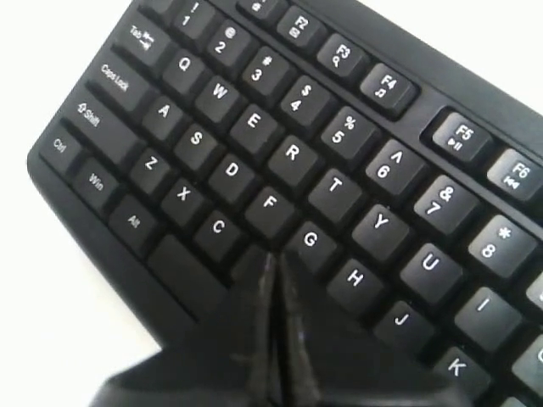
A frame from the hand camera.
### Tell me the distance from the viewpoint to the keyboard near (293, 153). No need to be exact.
0.15 m

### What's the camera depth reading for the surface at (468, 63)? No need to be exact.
0.15 m

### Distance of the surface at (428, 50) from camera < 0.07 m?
nope

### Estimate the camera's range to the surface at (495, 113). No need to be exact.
0.13 m

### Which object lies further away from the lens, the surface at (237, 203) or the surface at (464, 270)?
the surface at (237, 203)

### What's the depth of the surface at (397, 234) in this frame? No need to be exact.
0.13 m

